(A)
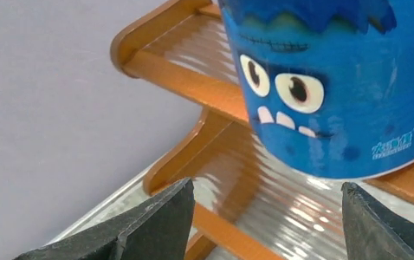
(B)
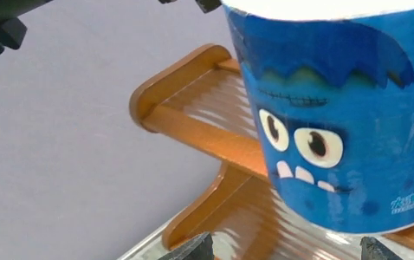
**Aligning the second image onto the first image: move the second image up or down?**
Up.

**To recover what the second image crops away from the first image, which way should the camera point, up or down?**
Down.

